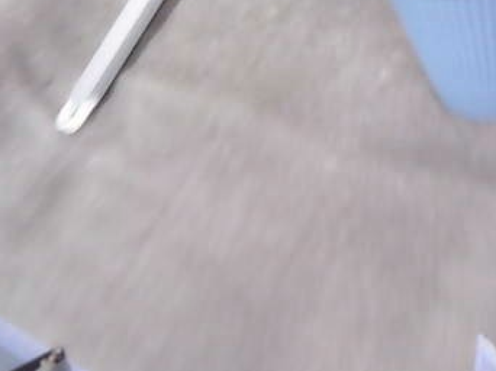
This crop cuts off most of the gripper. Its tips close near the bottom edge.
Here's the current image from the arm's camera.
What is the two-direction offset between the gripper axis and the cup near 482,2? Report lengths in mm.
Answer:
right by 69 mm, then up by 67 mm
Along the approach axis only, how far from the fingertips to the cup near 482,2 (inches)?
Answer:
4.7 in
